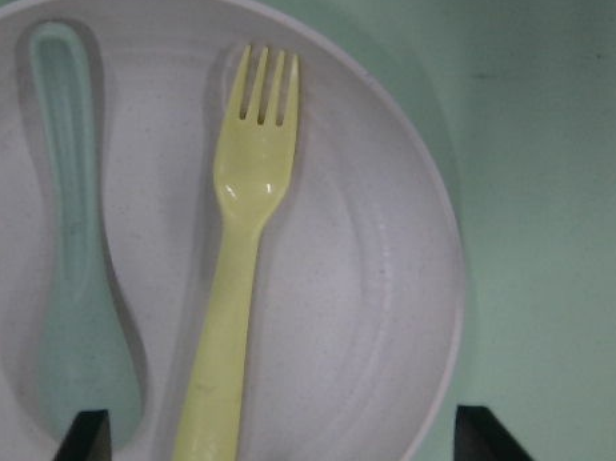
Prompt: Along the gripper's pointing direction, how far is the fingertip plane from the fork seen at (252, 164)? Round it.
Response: Around 5 cm to go.

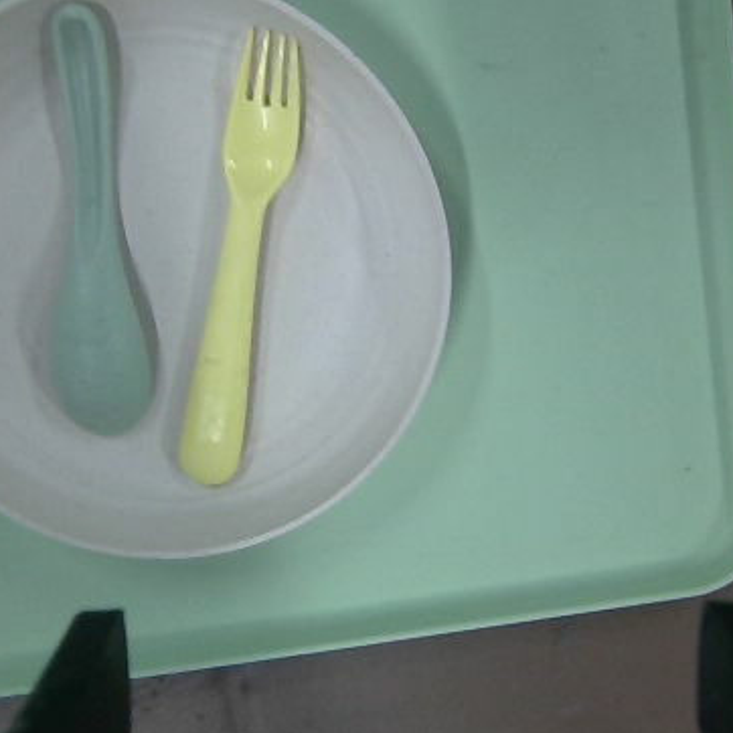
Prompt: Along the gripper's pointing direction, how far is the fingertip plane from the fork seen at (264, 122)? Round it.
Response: Around 17 cm to go.

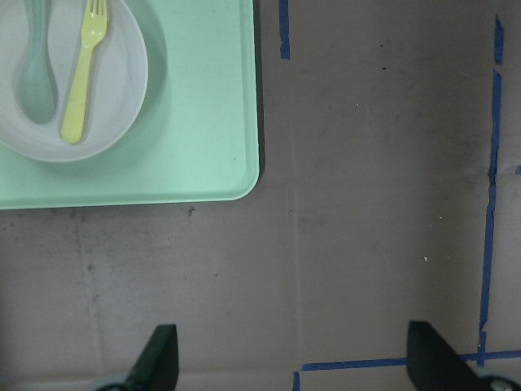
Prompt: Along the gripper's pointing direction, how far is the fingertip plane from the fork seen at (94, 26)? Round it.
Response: Around 25 cm to go.

